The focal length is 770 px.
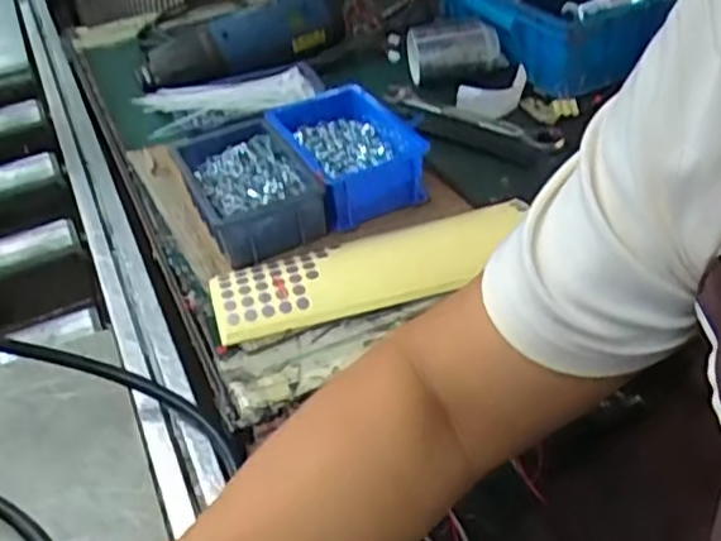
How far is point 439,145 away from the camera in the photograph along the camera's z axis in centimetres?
75.4

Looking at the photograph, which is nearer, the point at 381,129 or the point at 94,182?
the point at 381,129

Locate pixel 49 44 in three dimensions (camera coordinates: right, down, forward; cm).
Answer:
(-43.4, -31.6, 107.6)

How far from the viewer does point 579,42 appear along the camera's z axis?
2.612 ft

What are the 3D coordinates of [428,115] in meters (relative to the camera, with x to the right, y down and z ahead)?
(0.072, -0.164, 0.815)

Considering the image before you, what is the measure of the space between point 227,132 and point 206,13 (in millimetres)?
441

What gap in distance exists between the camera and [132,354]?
59.2 centimetres

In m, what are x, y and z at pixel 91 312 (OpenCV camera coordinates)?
(-0.225, 0.036, 0.645)

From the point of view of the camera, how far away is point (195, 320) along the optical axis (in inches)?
23.05

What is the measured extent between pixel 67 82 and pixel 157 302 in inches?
19.87

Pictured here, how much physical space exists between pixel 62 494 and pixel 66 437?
0.04 m

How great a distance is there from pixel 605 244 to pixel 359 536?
0.515ft

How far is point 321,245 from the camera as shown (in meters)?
0.63

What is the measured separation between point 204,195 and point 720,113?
48.1 centimetres

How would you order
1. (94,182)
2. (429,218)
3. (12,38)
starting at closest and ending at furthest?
(429,218), (94,182), (12,38)

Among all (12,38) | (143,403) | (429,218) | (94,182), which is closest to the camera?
(143,403)

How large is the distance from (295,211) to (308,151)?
11.5 cm

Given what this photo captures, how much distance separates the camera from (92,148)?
870 mm

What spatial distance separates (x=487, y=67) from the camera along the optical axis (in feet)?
2.89

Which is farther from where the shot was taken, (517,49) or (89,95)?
(89,95)

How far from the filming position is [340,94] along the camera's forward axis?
753mm

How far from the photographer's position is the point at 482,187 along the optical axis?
0.70 meters

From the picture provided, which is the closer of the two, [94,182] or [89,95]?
[94,182]
